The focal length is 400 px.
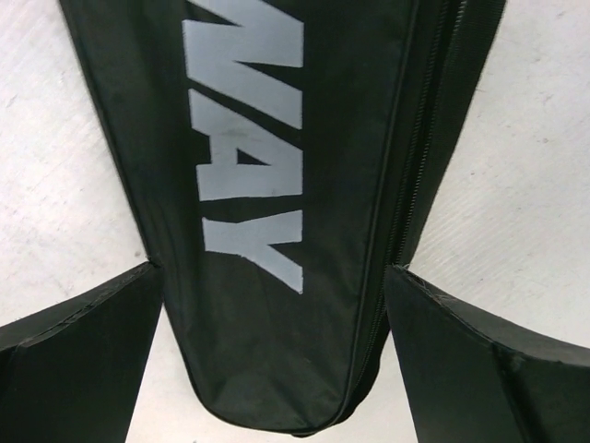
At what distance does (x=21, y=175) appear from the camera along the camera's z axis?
17.9cm

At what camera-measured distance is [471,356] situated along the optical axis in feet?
0.26

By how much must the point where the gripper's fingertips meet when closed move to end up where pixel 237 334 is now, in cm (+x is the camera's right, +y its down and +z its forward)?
(-2.5, 4.6, 8.0)

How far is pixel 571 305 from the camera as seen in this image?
0.24 meters

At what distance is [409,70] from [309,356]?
16.2cm

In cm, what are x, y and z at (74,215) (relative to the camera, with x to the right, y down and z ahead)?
(-10.7, -0.3, 19.1)

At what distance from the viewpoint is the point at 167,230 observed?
19.5cm

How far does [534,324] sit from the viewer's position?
0.813 feet

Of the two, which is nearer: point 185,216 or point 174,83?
point 174,83

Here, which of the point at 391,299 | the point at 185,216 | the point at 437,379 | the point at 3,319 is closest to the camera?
the point at 437,379

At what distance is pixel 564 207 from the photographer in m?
0.21

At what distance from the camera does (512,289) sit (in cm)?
23.4

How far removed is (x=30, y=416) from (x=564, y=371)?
0.09 meters

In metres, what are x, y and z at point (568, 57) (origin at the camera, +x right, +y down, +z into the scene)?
(0.121, -0.073, 0.179)

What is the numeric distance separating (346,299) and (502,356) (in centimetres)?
15.3

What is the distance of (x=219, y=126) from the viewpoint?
0.18 meters

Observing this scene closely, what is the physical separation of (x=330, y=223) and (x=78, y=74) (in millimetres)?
131

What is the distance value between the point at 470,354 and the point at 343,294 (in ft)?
0.46

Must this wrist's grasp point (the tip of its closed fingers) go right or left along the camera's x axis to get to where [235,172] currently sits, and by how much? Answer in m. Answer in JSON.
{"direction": "left", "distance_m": 0.019}

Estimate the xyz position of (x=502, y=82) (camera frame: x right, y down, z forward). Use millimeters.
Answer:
(93, -62, 181)

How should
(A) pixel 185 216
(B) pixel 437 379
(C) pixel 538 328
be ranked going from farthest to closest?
(C) pixel 538 328 → (A) pixel 185 216 → (B) pixel 437 379

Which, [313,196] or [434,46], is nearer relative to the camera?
[434,46]

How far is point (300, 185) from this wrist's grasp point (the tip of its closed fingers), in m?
0.06

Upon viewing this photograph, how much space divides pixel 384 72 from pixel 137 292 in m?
0.13

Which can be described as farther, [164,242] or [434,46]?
[164,242]

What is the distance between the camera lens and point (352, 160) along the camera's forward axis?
0.19m

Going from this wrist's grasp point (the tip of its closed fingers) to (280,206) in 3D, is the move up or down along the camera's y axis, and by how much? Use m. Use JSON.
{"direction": "up", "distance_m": 0.026}
